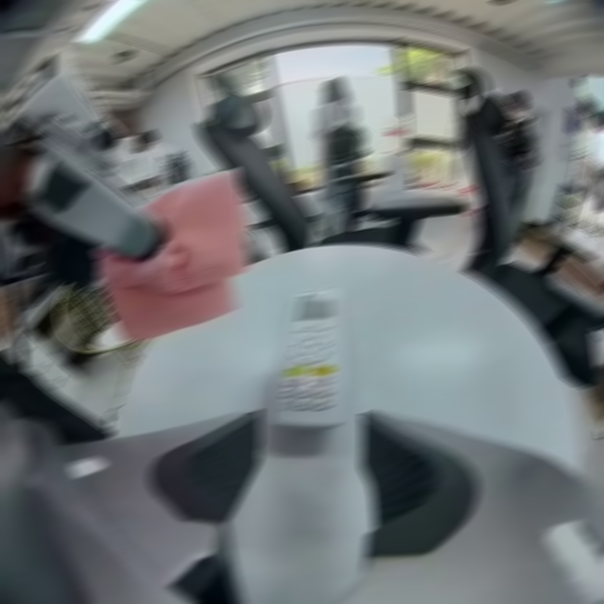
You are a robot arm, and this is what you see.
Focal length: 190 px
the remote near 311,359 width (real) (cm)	5.1
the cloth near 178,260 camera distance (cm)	9.1
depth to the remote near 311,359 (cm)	15.4
